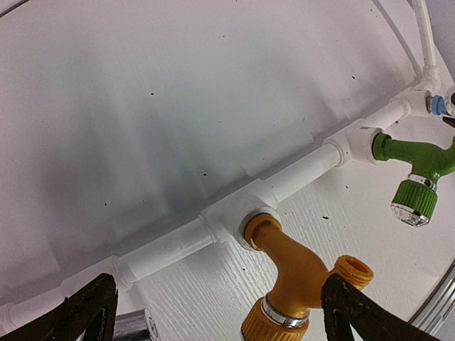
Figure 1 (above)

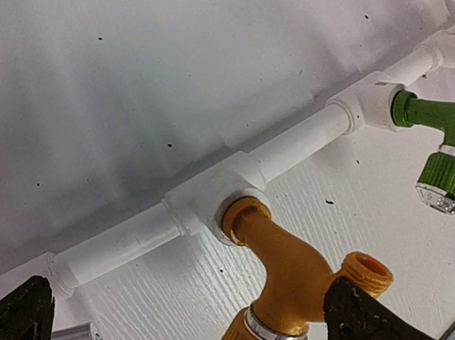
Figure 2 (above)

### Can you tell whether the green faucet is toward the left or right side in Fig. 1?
right

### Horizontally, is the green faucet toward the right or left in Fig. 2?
right

